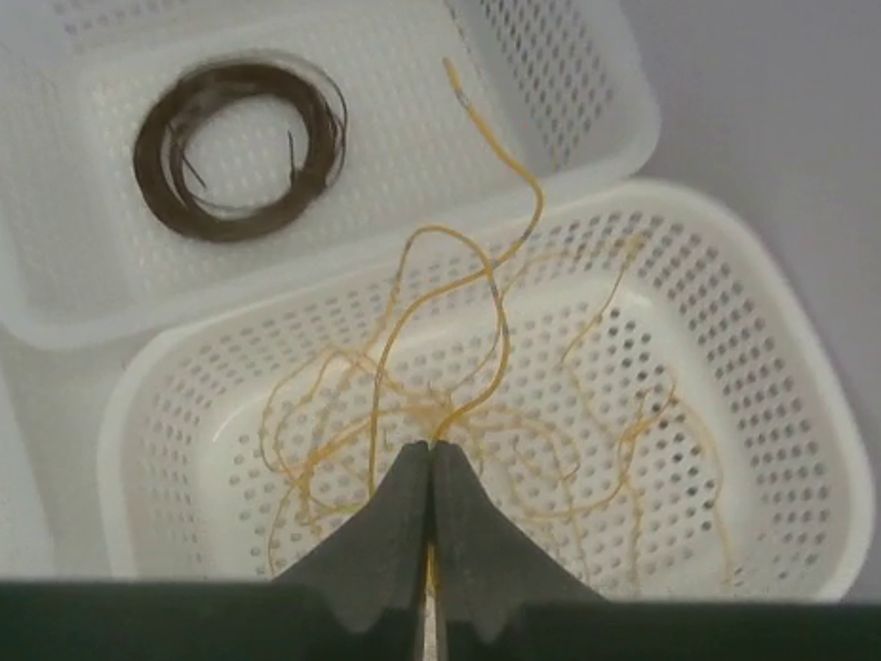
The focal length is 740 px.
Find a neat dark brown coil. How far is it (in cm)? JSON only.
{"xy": [210, 88], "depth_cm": 48.3}
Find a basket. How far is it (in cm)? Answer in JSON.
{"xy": [61, 21], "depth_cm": 46.1}
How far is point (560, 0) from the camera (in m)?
0.430
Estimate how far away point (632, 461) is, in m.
0.441
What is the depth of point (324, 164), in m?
0.469
